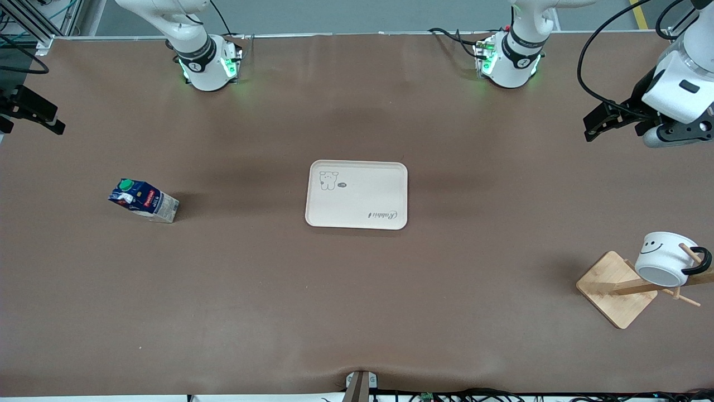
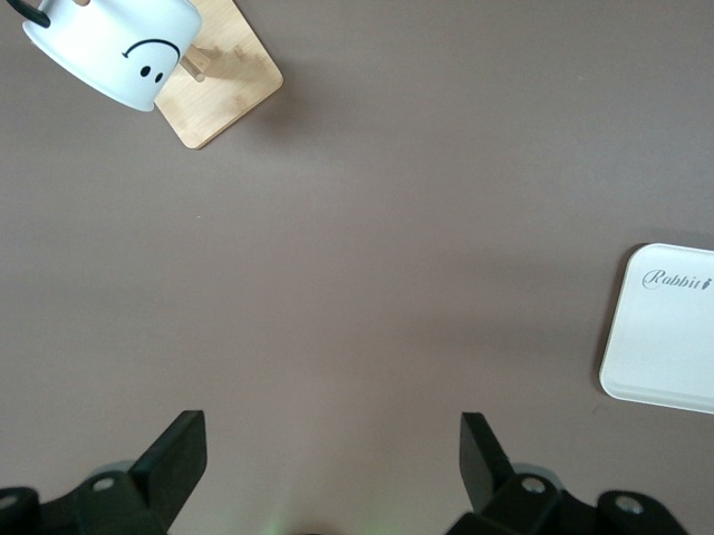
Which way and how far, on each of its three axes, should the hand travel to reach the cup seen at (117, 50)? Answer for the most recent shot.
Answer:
6.3 in to the left, then 8.1 in up, then 6.1 in forward
